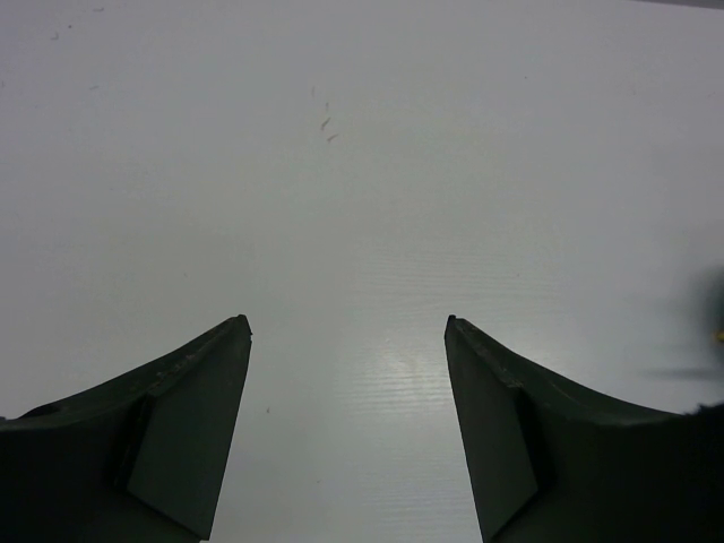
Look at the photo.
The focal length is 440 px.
Input: Range to the point at (23, 119)? (Unit: centimetres) Number only.
Output: 39.8
Input: What's the difference between how far the point at (233, 230) is and how far the point at (151, 399) is from the camera? (Unit: centimetres) Number only.
Output: 31.0
Input: For this image, is the camera closer to the point at (309, 471) or not, when compared with the point at (205, 446)? True or false?
Output: false
Input: Depth reading at the point at (322, 246)? (Unit: centimetres) Number only.
Output: 39.9
Input: How far into the scene is the point at (28, 95), counting from the camera? (Unit: centimetres) Number only.
Output: 40.6
Input: Calculate the distance from the point at (23, 119) to the point at (205, 446). (Unit: centimetres) Number only.
Output: 43.6
